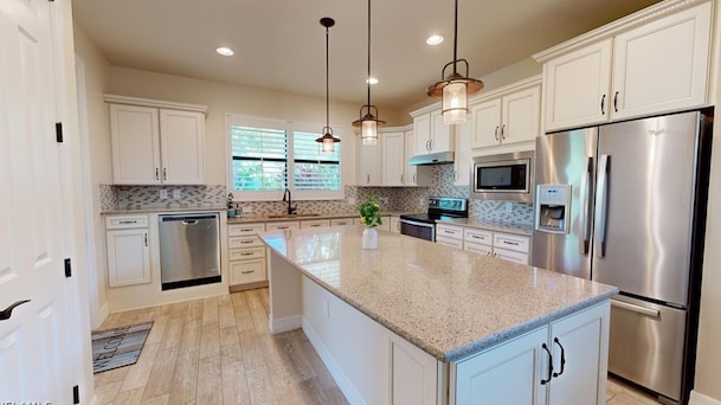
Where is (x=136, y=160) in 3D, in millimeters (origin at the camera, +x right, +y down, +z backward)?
(-2566, -481, -3443)

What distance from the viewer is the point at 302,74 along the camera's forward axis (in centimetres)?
376

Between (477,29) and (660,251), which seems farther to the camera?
(477,29)

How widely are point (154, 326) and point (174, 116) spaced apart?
7.68ft

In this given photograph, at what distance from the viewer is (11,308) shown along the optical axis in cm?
98

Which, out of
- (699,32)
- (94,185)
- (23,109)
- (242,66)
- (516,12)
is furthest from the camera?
(242,66)

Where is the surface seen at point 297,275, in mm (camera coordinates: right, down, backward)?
(-595, 689, -2844)

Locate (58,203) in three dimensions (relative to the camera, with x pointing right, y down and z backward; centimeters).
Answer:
(-143, 0, -142)

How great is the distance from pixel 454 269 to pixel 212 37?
2.99 m

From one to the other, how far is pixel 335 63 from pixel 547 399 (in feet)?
11.2

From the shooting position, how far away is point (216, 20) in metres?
2.59

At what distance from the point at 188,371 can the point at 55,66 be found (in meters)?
2.05

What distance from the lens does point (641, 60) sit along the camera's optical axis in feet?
6.41

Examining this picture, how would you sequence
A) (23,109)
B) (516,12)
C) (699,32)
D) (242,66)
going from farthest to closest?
(242,66), (516,12), (699,32), (23,109)

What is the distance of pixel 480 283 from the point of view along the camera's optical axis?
1.37m

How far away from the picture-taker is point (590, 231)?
2.15 metres

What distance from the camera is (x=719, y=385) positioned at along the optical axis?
170cm

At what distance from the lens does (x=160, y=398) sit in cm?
191

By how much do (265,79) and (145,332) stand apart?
124 inches

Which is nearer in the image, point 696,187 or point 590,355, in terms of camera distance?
point 590,355

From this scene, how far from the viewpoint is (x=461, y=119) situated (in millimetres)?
1505

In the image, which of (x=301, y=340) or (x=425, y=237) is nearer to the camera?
(x=301, y=340)

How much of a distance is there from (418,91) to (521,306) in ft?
13.0
